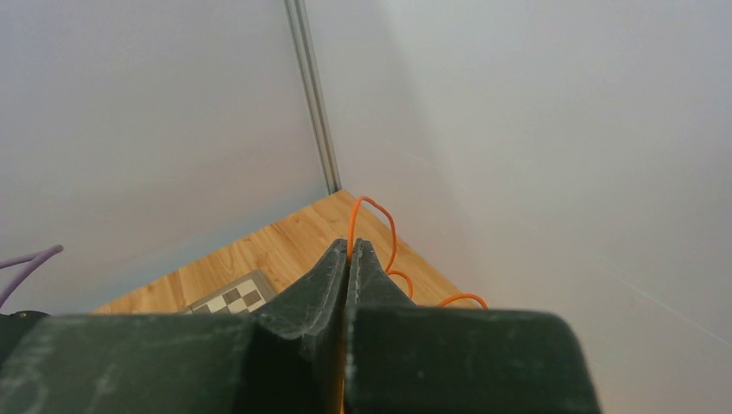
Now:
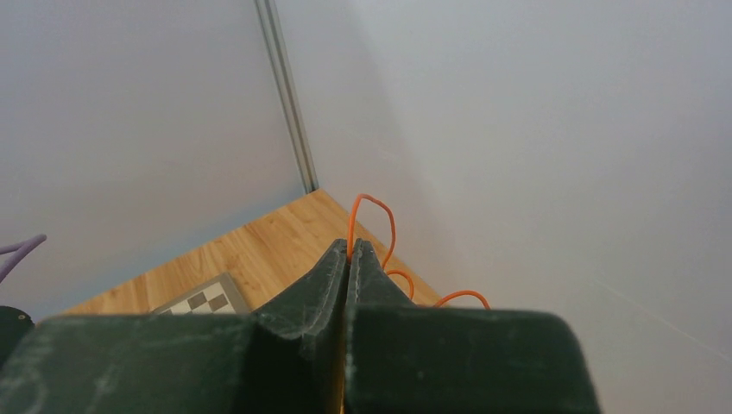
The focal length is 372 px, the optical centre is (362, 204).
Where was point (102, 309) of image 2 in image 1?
[141, 303]
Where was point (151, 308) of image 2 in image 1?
[187, 303]
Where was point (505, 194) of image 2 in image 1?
[534, 199]
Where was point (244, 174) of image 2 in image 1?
[271, 175]
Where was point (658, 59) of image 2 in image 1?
[688, 83]
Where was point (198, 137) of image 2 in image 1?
[230, 140]
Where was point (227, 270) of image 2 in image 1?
[257, 267]
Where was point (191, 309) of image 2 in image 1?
[226, 304]
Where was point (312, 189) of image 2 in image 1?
[335, 189]
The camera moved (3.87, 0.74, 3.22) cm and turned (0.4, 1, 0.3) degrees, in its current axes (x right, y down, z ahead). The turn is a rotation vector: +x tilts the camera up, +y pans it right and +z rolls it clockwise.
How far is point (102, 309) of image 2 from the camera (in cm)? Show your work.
In image 1: (141, 303)
Lens distortion: small
Without the rotation = (141, 303) rotated by (-0.4, -1, -0.3) degrees = (132, 308)
Shift in x = 132 − 102 = 30 px
Pixels from centre = 132 − 362 = -230 px
Depth = (focal length × move right − pixels from centre × move ahead) ÷ shift = (372 × 3.87 − (-230) × 3.22) ÷ 30 = (1439.64 − (-740.6)) ÷ 30 = 2180.24 ÷ 30 = 72.7 cm
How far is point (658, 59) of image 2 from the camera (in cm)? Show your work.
In image 1: (688, 83)
Lens distortion: small
Without the rotation = (688, 83) rotated by (-0.4, -1, -0.3) degrees = (675, 86)
Shift in y = 86 − 59 = 27 px
Pixels from centre = 86 − 204 = -118 px
Depth = (focal length × move down − pixels from centre × move ahead) ÷ shift = (372 × 0.74 − (-118) × 3.22) ÷ 27 = (275.28 − (-379.96)) ÷ 27 = 655.24 ÷ 27 = 24.3 cm
